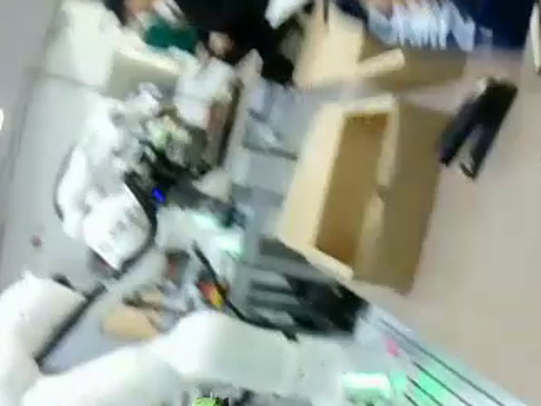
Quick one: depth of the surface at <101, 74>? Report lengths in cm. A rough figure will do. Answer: about 575 centimetres
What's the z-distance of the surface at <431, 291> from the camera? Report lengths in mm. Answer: about 718 millimetres
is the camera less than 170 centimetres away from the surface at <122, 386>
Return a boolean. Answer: true
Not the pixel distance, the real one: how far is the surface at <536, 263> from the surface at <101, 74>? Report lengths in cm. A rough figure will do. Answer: about 571 centimetres
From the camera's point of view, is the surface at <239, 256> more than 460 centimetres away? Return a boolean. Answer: false
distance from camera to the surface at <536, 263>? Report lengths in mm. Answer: about 536 millimetres
